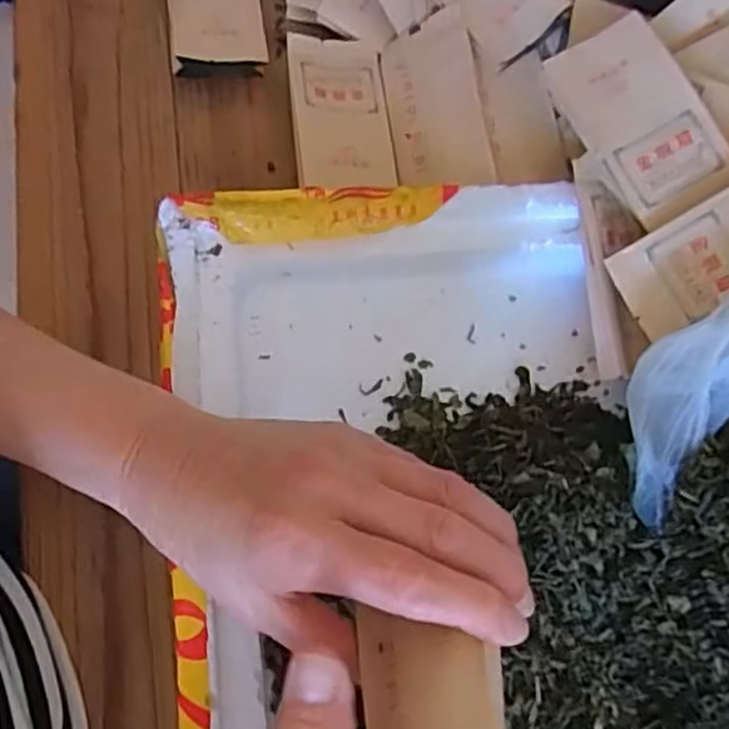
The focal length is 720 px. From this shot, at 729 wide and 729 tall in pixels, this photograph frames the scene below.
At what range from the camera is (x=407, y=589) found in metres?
0.209

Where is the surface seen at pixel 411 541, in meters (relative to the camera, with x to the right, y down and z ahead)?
(0.015, 0.055, 0.220)

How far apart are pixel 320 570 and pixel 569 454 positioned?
14.8cm

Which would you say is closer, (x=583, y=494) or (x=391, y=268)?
(x=583, y=494)

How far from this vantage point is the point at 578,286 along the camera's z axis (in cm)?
37.6

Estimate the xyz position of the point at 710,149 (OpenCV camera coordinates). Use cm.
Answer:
(16.3, -10.0, 34.4)

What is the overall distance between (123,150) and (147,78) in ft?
0.148

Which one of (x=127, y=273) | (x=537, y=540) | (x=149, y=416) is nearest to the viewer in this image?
(x=149, y=416)

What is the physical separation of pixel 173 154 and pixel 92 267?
83 mm

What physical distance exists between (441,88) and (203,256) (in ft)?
0.544

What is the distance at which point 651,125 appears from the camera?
352 mm

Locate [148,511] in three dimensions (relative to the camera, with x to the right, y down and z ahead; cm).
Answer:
(-7.7, 5.3, 25.2)

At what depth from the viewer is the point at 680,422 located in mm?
294

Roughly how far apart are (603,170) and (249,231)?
0.176m

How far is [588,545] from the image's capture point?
29.8 cm

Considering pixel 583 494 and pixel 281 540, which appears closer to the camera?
pixel 281 540

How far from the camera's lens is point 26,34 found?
1.341 feet

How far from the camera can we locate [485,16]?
0.398 metres

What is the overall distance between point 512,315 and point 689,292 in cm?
8.4

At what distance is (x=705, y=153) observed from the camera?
34.5cm

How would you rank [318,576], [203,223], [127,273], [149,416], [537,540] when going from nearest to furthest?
[318,576] < [149,416] < [537,540] < [203,223] < [127,273]

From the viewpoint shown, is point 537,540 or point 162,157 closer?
point 537,540

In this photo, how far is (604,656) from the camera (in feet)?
1.016
